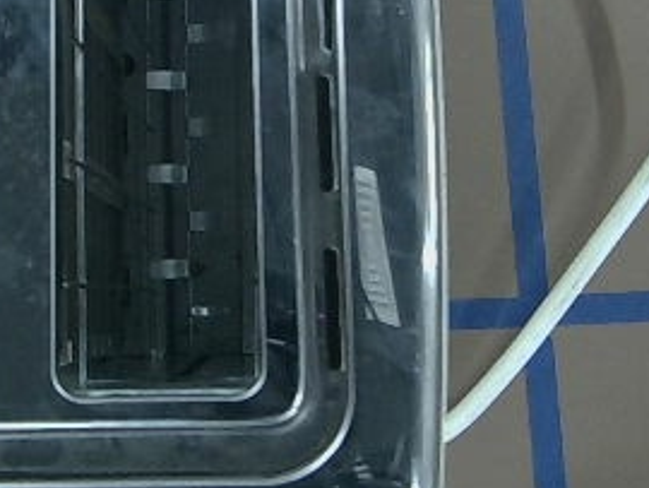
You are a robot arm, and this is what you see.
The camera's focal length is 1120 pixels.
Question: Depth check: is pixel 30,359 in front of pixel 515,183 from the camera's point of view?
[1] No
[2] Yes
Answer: 2

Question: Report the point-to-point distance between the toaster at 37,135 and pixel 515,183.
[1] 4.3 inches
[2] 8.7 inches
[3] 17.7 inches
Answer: 2

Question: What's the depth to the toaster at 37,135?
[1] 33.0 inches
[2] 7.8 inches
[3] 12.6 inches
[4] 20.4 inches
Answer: 2

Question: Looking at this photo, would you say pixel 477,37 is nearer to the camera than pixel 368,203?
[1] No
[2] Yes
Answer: 1

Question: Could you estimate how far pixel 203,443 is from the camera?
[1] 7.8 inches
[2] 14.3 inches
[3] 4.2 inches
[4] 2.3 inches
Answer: 1

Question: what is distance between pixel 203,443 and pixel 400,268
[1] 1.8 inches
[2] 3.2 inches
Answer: 1

